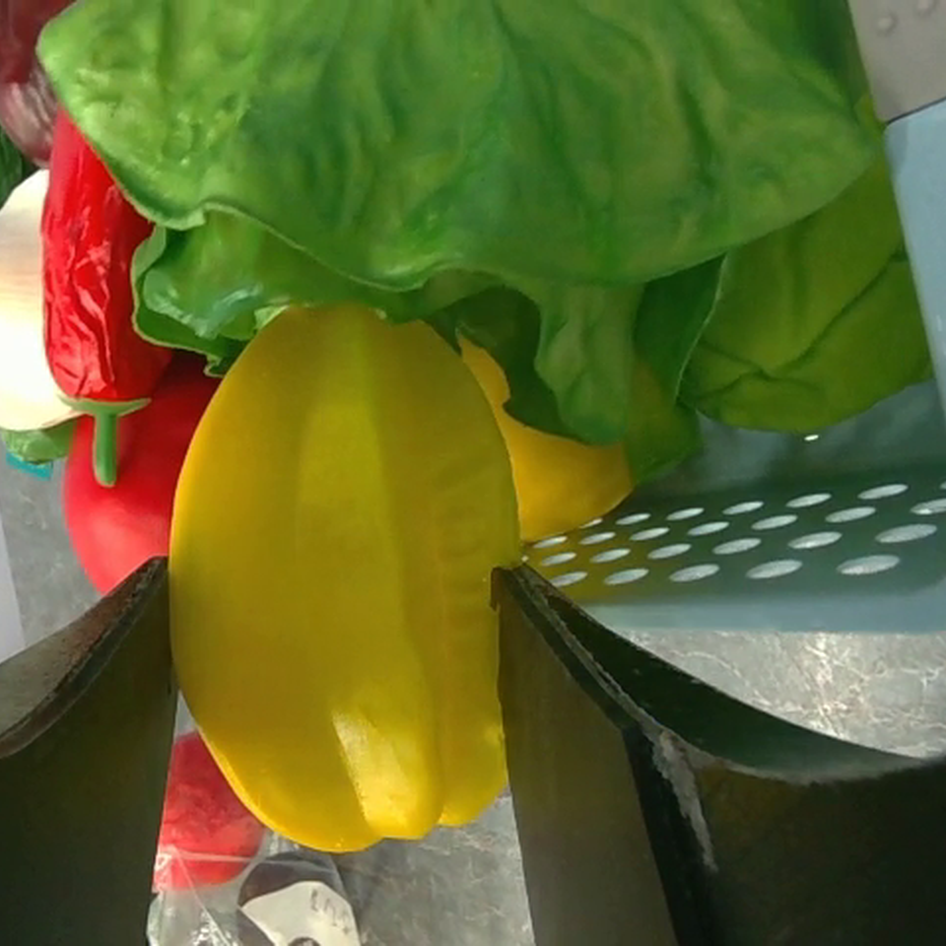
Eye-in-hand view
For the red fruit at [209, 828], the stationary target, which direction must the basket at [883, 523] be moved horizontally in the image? Left.
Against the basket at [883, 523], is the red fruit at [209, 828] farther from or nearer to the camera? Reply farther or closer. Farther.
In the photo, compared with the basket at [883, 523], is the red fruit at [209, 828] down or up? Down.
